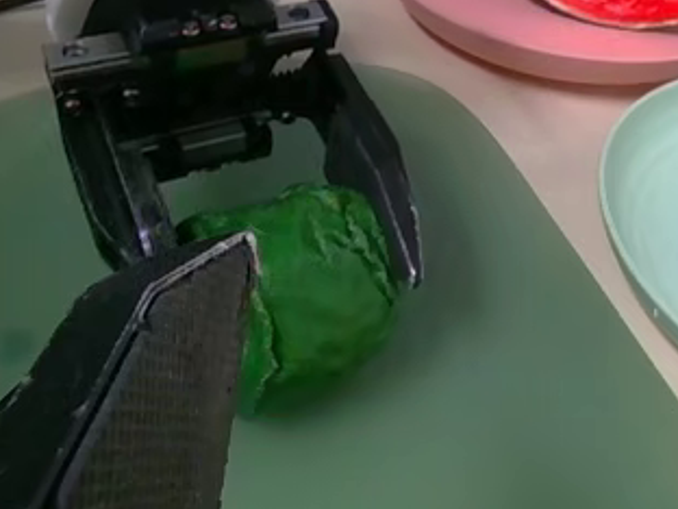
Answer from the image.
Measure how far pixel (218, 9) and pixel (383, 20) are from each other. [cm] Roughly 20.1cm
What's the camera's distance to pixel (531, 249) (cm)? Roughly 29.0cm
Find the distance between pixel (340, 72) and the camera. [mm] Roughly 252mm
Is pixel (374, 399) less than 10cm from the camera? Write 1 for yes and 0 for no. 0
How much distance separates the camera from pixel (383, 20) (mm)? Roughly 413mm
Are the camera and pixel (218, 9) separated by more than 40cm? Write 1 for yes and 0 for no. 0
